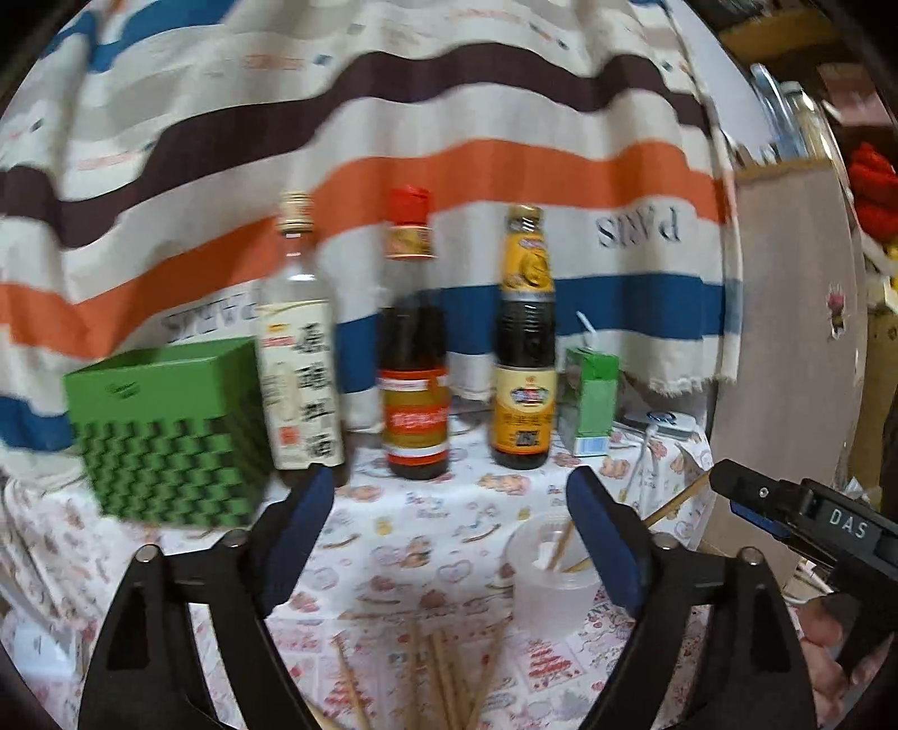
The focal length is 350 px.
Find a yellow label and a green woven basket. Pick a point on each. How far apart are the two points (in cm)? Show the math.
Yellow label: pixel (525, 391), depth ≈ 30.1 cm
Green woven basket: pixel (169, 424), depth ≈ 18.5 cm
Offset in the image plane ≈ 26.8 cm
Depth offset = 30.1 - 18.5 = 11.6 cm
Total distance = √(offset in the image plane² + depth offset²) = √(26.8² + 11.6²) = 29.2 cm
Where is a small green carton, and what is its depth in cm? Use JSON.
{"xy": [587, 398], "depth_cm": 32.2}
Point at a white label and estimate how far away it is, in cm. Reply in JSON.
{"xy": [294, 331], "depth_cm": 25.0}
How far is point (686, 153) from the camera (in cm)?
27.1
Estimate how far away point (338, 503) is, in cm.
26.3
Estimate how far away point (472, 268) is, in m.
0.31
